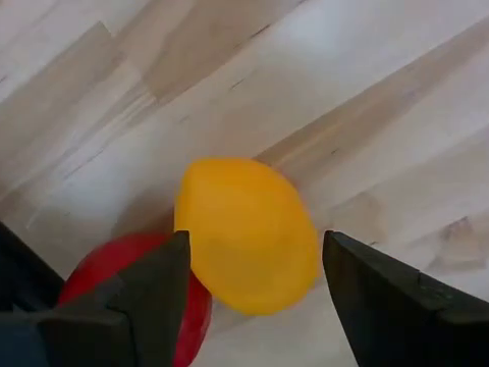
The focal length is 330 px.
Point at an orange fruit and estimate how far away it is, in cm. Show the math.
Location: (241, 214)
Endpoints: (210, 159), (282, 308)
Size in pixels = sqrt((282 - 210)^2 + (308 - 159)^2) = 165 px
Actual size: about 6.4 cm
Depth = focal length * actual size / size in pixels = 330 * 6.4 / 165 = 12.8 cm
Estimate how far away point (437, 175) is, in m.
0.16
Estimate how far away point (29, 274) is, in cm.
17.7
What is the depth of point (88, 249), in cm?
18.6
